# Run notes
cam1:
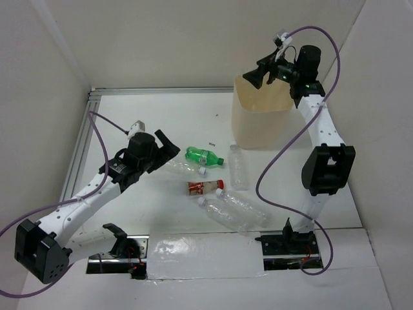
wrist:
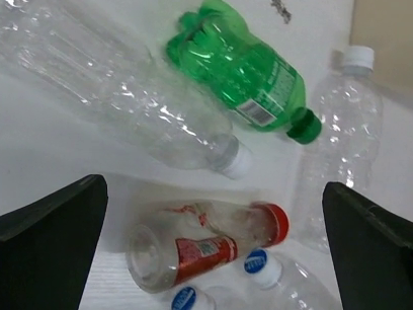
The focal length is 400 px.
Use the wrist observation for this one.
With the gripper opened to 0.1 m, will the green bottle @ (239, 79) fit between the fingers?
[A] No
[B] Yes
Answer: B
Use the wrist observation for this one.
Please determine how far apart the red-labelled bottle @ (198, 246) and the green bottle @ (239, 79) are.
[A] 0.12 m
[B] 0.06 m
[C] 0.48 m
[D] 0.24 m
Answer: A
